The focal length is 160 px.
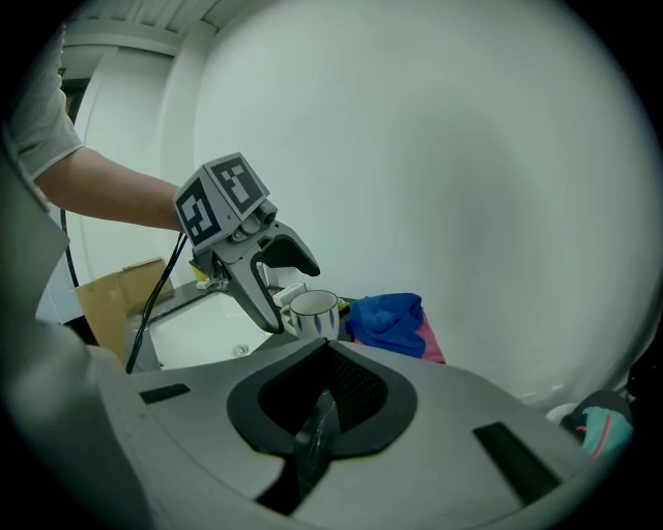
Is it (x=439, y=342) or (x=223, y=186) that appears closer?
(x=223, y=186)

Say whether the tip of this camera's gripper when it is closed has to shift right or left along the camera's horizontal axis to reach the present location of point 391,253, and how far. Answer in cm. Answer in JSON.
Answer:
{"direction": "right", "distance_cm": 15.6}

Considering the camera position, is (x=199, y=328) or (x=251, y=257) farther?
(x=199, y=328)

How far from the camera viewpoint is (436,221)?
29.1 cm

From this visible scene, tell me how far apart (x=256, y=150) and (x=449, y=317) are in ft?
2.475

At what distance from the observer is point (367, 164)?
0.318 m

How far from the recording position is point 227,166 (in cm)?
11.8

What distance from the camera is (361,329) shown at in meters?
0.247

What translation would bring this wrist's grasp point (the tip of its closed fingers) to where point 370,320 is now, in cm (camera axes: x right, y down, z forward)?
(7.6, 4.2, 13.4)

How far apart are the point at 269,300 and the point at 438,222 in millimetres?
351

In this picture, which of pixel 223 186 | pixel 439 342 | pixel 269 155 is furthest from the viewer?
pixel 269 155

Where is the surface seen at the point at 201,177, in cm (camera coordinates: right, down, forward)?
(-10.4, -7.0, 9.9)

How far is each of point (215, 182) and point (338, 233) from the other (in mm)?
315

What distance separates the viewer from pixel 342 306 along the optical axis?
0.344m

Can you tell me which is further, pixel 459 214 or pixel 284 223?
pixel 284 223

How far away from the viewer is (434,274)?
12.62 inches

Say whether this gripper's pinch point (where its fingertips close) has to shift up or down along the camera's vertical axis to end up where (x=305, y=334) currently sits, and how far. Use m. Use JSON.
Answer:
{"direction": "down", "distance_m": 0.052}

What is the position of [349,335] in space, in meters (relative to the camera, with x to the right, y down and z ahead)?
(0.040, 0.138, 0.274)

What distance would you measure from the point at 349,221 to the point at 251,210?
27.0 centimetres

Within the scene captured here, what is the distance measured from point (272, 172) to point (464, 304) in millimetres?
640

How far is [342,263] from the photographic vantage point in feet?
1.361

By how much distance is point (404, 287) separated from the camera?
1.177 ft

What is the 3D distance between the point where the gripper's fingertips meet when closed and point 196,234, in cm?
14.5

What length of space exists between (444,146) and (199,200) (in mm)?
424

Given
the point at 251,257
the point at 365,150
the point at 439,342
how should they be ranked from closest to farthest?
the point at 251,257, the point at 365,150, the point at 439,342

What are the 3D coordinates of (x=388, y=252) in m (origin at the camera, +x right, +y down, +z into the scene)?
(0.144, -0.024, 0.354)

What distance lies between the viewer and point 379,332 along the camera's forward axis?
22.9 cm
